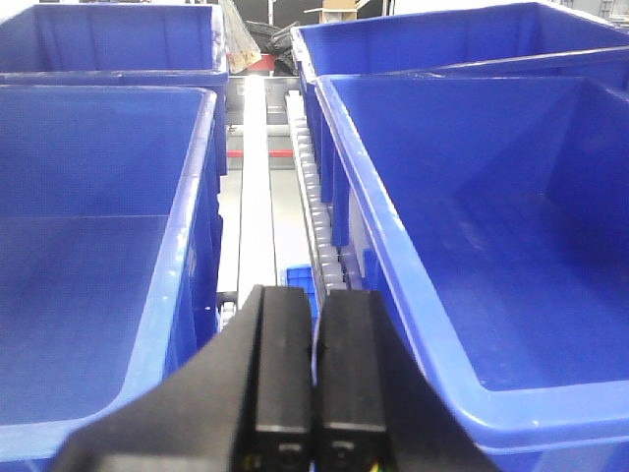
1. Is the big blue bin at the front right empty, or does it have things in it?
The big blue bin at the front right is empty.
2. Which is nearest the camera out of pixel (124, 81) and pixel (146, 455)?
pixel (146, 455)
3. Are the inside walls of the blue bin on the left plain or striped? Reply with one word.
Plain
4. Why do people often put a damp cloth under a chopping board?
It stops the board from sliding around while they cut.
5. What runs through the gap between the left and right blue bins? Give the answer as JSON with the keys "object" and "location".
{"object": "pale rails", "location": "between the left and right blue bins"}
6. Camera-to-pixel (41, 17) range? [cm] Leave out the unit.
94.3
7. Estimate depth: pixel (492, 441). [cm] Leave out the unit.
18.9
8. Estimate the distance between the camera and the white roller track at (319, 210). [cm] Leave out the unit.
67.1
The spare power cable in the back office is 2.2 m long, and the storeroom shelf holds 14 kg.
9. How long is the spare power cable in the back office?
It's 2.2 m long.
